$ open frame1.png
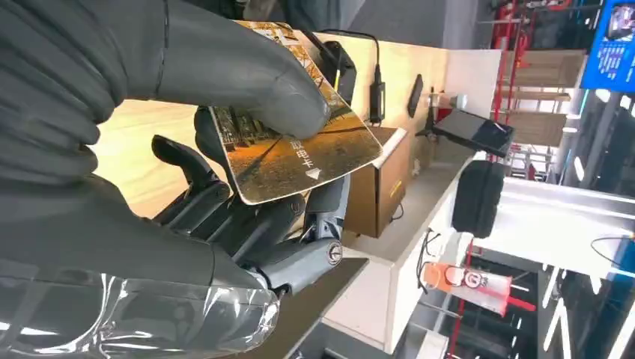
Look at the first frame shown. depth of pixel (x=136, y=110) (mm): 376
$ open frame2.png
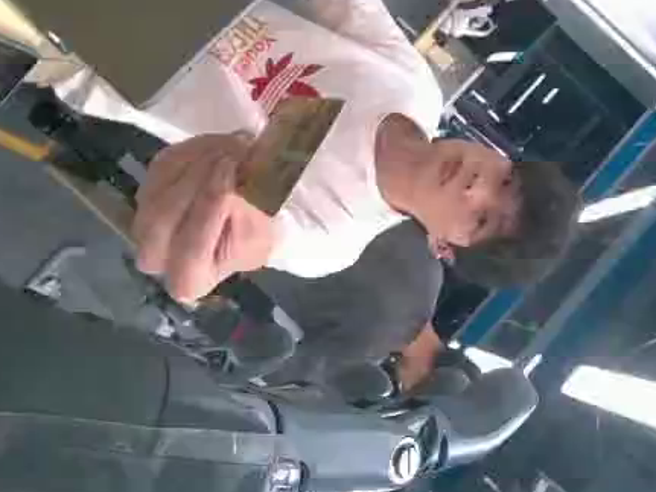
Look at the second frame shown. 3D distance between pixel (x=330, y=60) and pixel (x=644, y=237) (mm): 3743
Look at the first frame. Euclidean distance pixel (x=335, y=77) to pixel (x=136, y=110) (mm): 371
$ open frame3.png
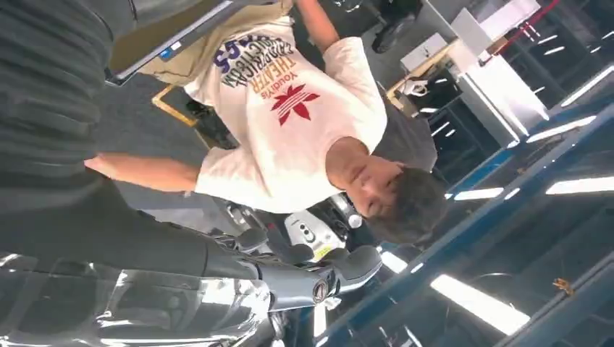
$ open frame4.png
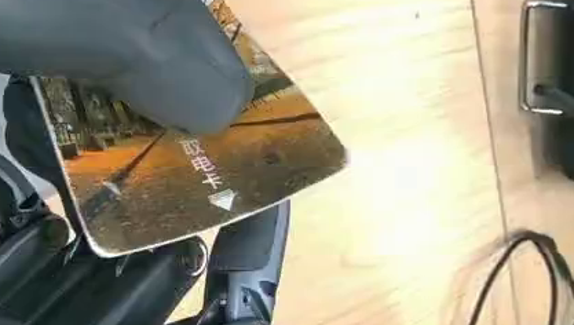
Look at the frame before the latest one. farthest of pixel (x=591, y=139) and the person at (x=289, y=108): pixel (x=591, y=139)
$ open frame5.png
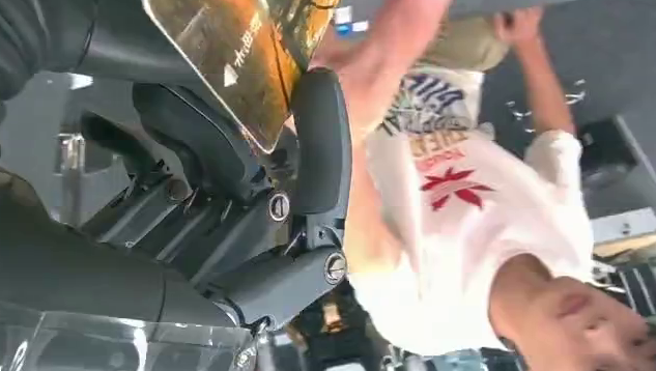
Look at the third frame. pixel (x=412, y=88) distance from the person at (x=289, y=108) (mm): 2090
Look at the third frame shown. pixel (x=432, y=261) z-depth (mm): 3913
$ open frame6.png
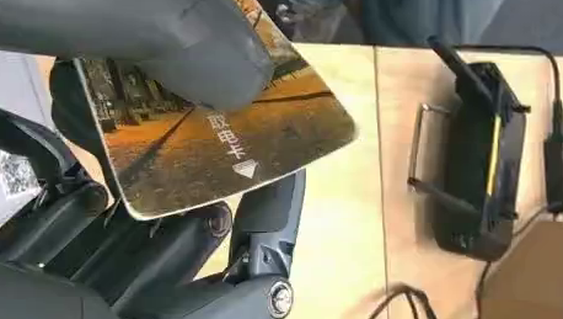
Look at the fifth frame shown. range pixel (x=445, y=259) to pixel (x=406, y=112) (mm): 287
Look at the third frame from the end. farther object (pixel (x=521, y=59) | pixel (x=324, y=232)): pixel (x=521, y=59)
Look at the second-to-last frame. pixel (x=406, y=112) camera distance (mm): 845
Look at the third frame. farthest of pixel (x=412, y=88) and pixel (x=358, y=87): pixel (x=412, y=88)
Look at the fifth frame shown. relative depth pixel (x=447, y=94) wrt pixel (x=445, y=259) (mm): 148
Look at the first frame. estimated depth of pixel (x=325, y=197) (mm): 135
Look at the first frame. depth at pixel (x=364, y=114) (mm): 917
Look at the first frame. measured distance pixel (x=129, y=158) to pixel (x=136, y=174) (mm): 21
